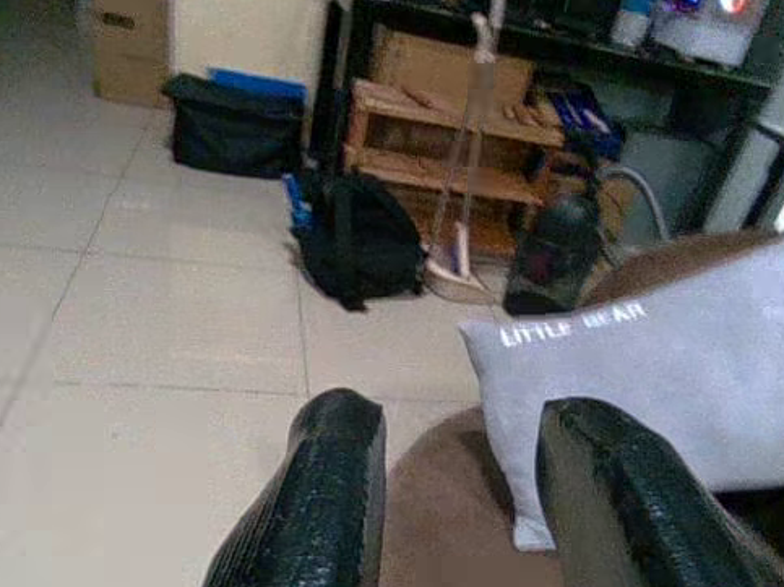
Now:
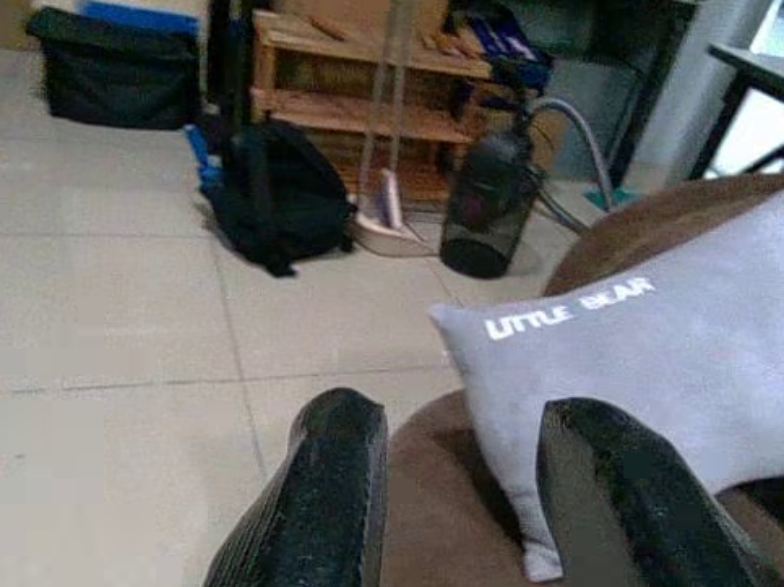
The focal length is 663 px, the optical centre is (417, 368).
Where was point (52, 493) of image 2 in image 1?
[136, 470]
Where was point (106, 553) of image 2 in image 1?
[173, 525]
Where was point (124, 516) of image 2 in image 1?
[192, 496]
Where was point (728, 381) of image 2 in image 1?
[700, 393]
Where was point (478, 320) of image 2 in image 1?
[494, 330]
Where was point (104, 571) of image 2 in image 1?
[170, 539]
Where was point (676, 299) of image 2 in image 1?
[663, 323]
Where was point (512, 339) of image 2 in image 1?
[520, 347]
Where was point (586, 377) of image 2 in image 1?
[581, 382]
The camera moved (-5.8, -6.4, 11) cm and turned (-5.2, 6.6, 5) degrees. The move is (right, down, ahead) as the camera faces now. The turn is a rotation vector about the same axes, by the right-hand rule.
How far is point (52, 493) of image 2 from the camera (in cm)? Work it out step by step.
Same point in image 1: (136, 470)
Lens distortion: small
Without the rotation = (136, 470) rotated by (5.2, -6.6, -5) degrees = (53, 442)
Parallax in y = 442 - 493 = -51 px
Pixels from centre = 442 - 368 = 74 px
Depth = (focal length * move down - pixels from centre * move ahead) / parallax = (663 * (-6.4) - 74 * 11) / (-51) = (-4243.2 - 814) / (-51) = -5057.2 / (-51) = 99.2 cm
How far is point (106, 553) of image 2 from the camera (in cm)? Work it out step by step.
Same point in image 1: (173, 525)
Lens distortion: small
Without the rotation = (173, 525) rotated by (5.2, -6.6, -5) degrees = (101, 493)
Parallax in y = 493 - 553 = -60 px
Pixels from centre = 493 - 368 = 125 px
Depth = (focal length * move down - pixels from centre * move ahead) / parallax = (663 * (-6.4) - 125 * 11) / (-60) = (-4243.2 - 1375) / (-60) = -5618.2 / (-60) = 93.6 cm
